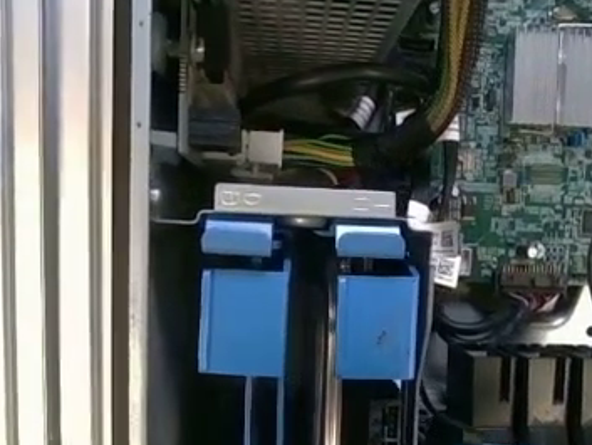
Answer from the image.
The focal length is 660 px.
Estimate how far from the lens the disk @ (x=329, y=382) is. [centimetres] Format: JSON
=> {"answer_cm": 17}
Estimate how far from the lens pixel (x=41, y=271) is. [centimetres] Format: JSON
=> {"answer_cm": 32}
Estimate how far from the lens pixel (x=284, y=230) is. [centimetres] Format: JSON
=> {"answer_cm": 18}
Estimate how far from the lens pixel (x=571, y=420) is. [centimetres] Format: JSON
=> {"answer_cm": 23}
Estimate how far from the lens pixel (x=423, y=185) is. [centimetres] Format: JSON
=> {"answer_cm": 25}
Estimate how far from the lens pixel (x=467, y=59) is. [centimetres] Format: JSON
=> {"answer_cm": 23}
